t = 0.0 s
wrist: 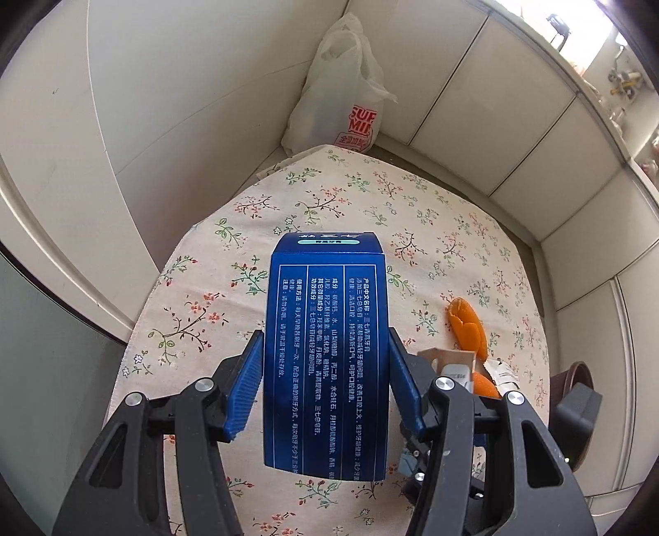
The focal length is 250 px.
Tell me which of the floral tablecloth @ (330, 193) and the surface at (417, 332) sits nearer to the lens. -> the surface at (417, 332)
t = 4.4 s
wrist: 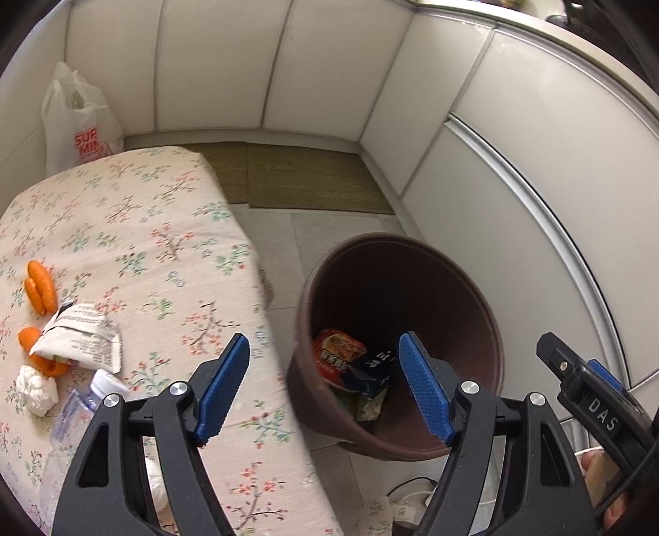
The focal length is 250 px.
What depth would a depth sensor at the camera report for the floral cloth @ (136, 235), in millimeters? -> 239 mm
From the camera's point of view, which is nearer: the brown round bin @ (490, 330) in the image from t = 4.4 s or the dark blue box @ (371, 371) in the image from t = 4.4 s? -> the brown round bin
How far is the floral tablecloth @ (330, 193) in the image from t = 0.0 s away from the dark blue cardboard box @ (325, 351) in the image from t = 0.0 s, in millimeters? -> 265 mm
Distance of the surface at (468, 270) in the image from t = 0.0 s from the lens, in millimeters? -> 343 mm
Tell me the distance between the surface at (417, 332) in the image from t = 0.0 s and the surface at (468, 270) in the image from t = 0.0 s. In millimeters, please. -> 153 mm
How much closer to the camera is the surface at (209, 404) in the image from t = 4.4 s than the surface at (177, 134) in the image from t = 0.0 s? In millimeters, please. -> 216 mm
